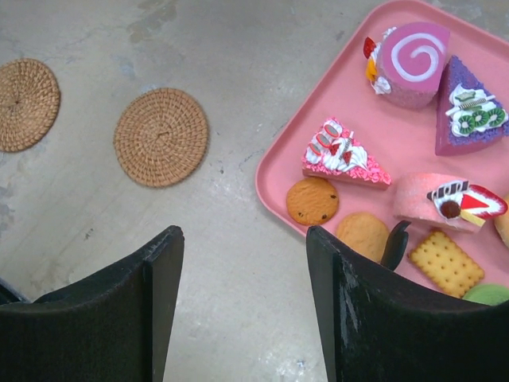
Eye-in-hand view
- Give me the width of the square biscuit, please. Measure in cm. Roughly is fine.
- roughly 3 centimeters
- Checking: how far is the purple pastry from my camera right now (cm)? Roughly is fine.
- roughly 24 centimeters
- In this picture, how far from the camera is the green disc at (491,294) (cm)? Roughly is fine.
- roughly 25 centimeters
